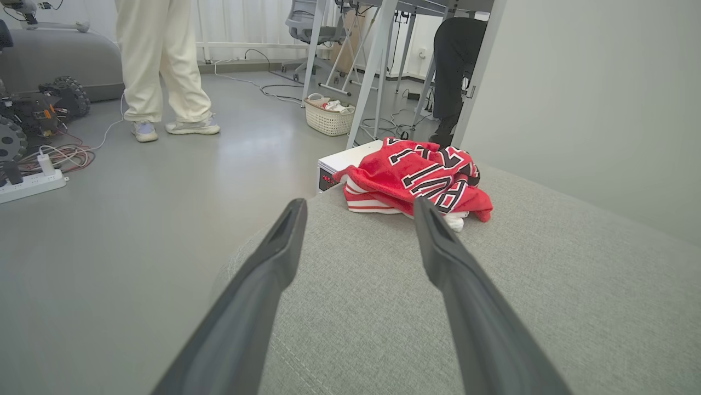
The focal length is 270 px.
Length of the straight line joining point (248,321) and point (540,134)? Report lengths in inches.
31.3
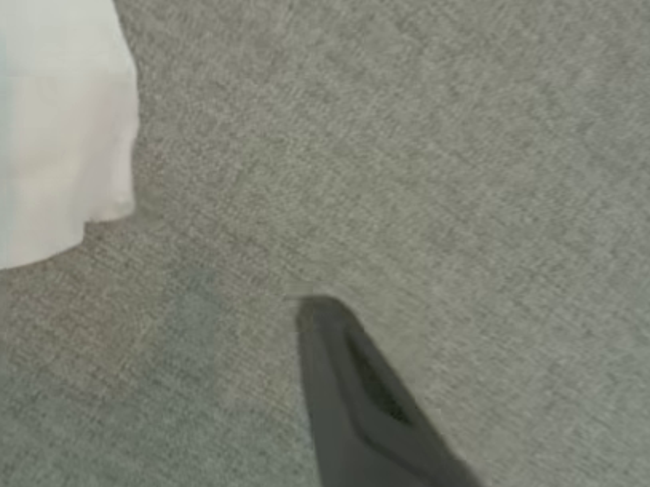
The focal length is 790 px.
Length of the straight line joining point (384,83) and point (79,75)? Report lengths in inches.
2.3
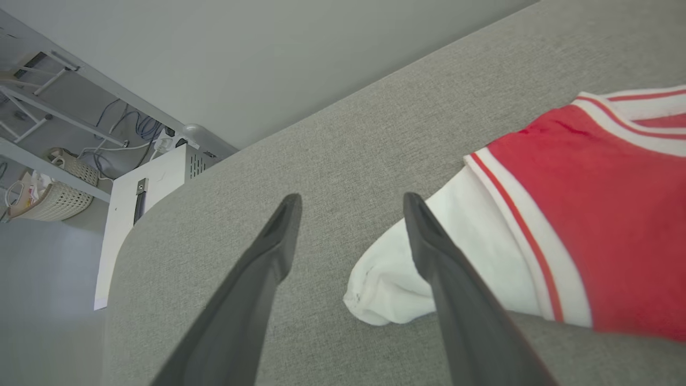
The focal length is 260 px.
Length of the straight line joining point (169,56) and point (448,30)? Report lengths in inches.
17.3
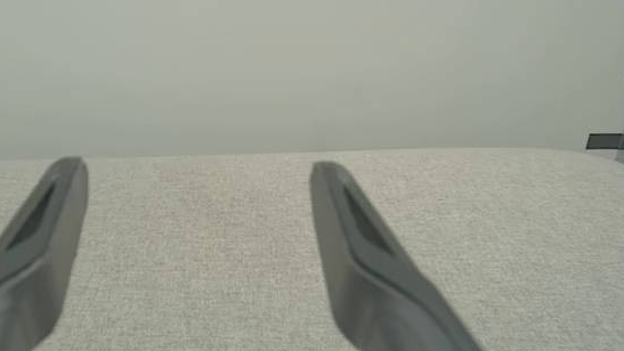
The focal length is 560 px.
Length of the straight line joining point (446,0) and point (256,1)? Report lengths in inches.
7.9
